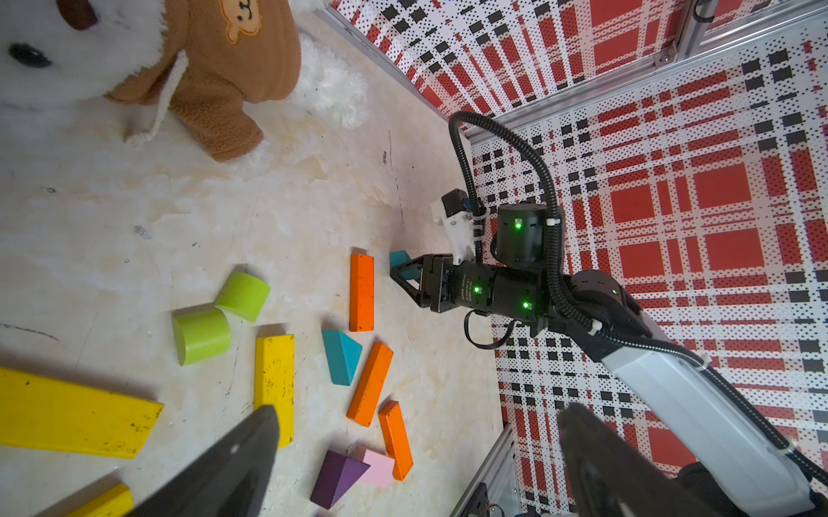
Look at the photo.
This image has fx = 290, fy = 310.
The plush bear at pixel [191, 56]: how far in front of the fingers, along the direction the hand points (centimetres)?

15.6 cm.

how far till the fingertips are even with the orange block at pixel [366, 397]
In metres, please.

0.172 m.

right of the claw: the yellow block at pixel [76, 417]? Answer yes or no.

No.

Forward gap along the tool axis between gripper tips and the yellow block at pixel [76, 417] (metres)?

0.043 m.

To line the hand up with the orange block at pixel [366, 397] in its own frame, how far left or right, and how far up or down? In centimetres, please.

6.0 cm to the left; 20.5 cm down.

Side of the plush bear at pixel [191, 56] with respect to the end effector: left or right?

Left.

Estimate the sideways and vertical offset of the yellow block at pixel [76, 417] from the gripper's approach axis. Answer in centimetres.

18.8 cm to the left; 5.8 cm down.

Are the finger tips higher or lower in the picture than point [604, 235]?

Lower.

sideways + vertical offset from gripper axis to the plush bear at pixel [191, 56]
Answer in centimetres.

14.4 cm to the left; 11.0 cm up.

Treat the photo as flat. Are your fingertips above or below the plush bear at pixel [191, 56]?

Below.

